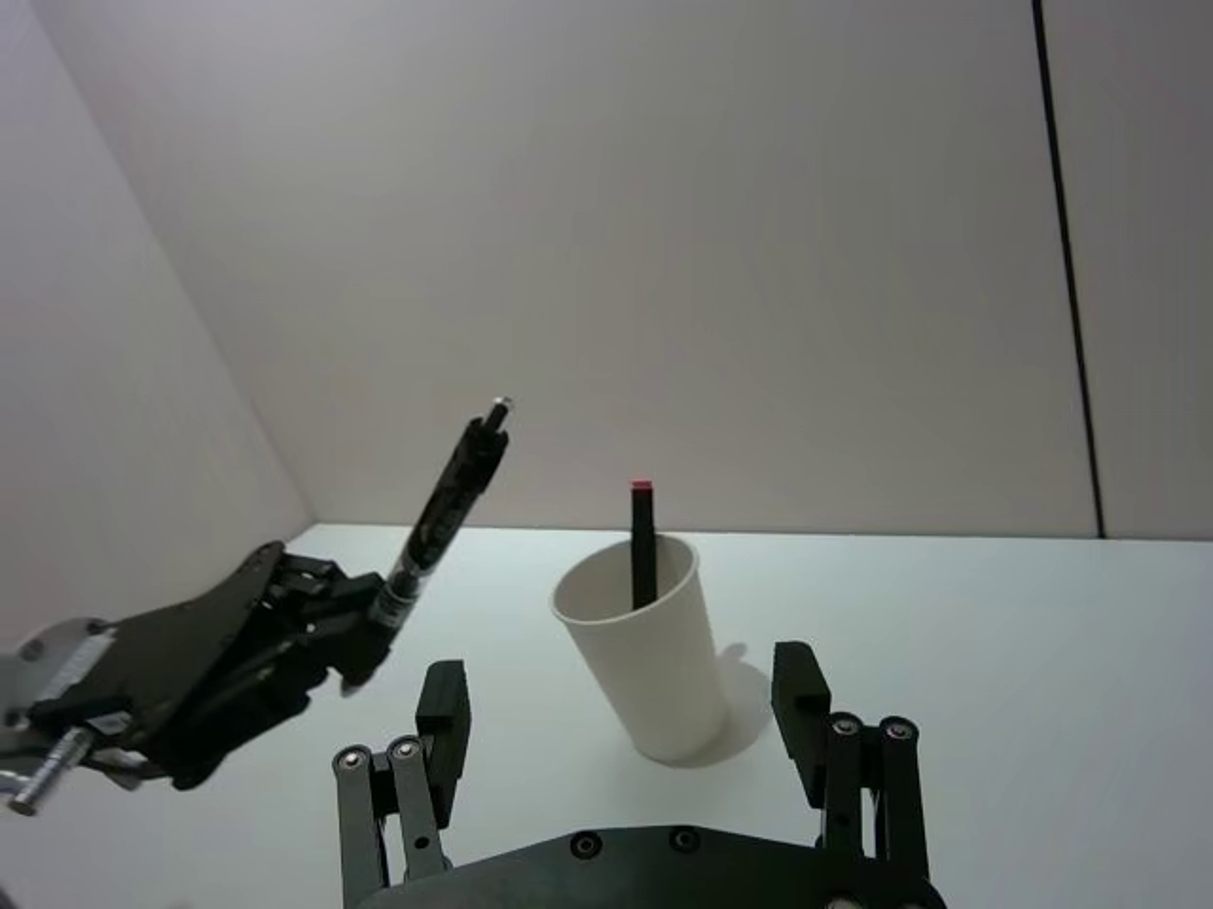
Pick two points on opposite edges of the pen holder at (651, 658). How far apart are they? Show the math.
Actual size ≈ 13.1 cm
Opposite edges: (618, 544), (660, 760)
Apparent size = √((660 − 618)² + (760 − 544)²) = 220 px
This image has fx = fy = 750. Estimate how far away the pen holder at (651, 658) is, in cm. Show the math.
Distance = focal length × actual size / apparent size = 750 × 13.1 / 220 = 44.7 cm
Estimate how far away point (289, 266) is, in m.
0.811
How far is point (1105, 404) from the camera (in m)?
0.450
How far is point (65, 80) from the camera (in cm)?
82.7
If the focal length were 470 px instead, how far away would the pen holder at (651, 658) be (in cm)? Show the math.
Distance = focal length × actual size / apparent size = 470 × 13.1 / 220 = 28.0 cm
